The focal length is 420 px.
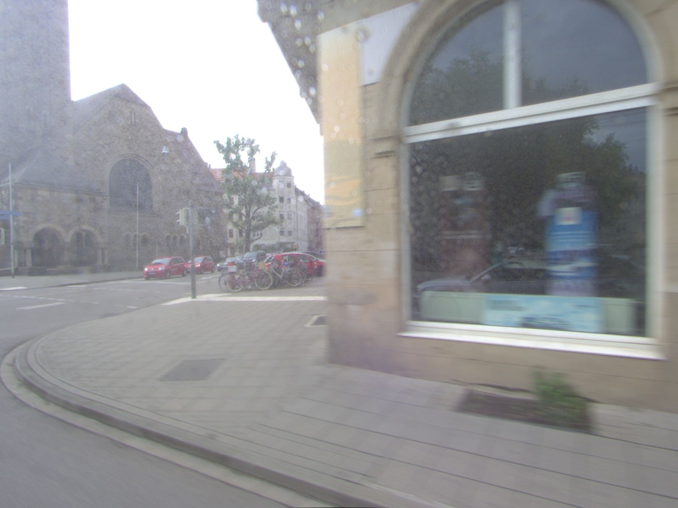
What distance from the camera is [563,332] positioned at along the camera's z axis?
13.0 ft

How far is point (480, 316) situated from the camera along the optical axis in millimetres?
4521

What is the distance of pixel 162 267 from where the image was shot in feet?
90.9

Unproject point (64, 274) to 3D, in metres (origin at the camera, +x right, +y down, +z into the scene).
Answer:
(-20.59, 1.52, 30.98)

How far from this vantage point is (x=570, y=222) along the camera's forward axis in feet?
12.9

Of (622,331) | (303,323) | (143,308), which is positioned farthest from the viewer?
(143,308)

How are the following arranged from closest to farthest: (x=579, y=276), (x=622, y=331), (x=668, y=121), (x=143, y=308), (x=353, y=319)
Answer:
(x=668, y=121) → (x=622, y=331) → (x=579, y=276) → (x=353, y=319) → (x=143, y=308)

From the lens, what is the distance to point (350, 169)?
4.77 metres

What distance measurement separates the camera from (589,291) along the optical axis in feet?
13.7

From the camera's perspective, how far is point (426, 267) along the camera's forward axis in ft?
34.5

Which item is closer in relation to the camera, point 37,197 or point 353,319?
point 353,319

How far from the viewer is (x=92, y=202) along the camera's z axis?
3629 cm

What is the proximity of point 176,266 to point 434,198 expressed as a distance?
920 inches

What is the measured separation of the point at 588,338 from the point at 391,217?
2.18 metres

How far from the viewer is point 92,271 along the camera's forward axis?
113 feet

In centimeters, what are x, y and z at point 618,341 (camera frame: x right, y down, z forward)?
(250, 75, 372)

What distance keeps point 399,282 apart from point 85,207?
3867 cm

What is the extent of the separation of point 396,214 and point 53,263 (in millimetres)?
43423

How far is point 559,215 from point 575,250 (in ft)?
1.34

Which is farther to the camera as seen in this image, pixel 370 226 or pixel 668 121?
pixel 370 226

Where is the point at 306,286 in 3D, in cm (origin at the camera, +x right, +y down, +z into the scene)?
(-126, 124, 1639)

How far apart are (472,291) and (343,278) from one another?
1.49 metres

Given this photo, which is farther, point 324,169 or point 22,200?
point 22,200
